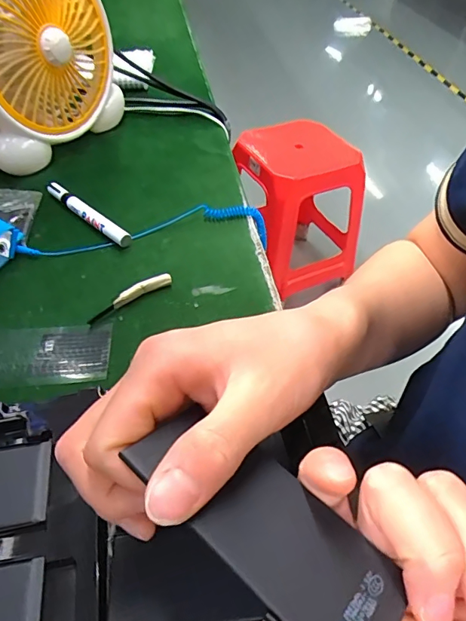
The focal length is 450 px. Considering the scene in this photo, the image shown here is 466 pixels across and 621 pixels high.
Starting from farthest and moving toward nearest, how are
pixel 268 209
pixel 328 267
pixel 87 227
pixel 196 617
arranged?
pixel 328 267 > pixel 268 209 > pixel 87 227 > pixel 196 617

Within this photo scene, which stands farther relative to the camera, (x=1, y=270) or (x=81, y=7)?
(x=81, y=7)

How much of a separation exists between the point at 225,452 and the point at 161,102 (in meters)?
0.634

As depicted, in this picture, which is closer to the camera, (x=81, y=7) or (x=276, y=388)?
(x=276, y=388)

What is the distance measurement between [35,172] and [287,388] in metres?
0.506

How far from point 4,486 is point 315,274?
46.36 inches

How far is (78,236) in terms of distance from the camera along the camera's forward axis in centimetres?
48.1

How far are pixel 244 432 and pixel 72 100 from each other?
613 mm

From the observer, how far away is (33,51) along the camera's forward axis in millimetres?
487

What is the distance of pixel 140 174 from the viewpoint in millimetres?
574

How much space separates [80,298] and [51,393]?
10.2 centimetres

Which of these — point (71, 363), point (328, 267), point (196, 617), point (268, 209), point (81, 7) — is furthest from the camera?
point (328, 267)

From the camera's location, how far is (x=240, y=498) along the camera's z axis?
156 millimetres

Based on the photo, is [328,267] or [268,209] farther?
[328,267]

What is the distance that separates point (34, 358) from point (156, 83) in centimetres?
47.5

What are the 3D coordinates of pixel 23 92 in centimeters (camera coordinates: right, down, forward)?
(-26.0, -27.1, 56.1)

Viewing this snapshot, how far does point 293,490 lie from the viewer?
0.549ft

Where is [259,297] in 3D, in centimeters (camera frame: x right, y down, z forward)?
(2.5, -1.2, 42.6)

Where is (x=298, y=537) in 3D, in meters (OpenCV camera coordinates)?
(0.022, 0.076, 0.151)

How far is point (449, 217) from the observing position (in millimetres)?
319

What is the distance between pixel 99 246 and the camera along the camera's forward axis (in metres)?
0.470

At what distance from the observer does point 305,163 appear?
1.218m

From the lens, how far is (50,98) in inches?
23.53
